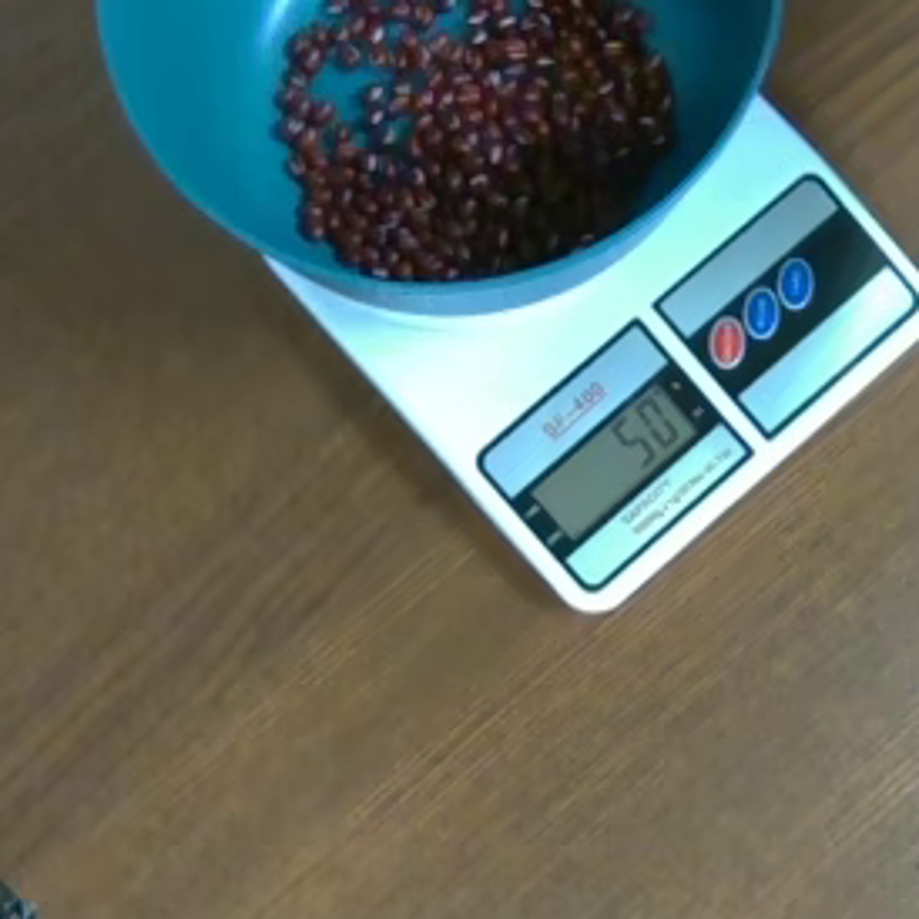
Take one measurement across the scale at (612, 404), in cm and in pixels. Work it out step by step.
Actual span ~ 15.2 cm
Opposite edges: (433, 449), (798, 132)
Span in pixels = sqrt((798 - 433)**2 + (449 - 132)**2) = 483 px
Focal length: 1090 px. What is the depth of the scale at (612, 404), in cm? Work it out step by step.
Distance = focal length * actual span / span in pixels = 1090 * 15.2 / 483 = 34.3 cm
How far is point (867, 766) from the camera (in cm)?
34.1
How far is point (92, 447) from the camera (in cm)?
35.6
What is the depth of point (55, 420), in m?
0.36
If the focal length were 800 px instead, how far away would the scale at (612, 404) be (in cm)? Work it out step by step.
Distance = focal length * actual span / span in pixels = 800 * 15.2 / 483 = 25.2 cm
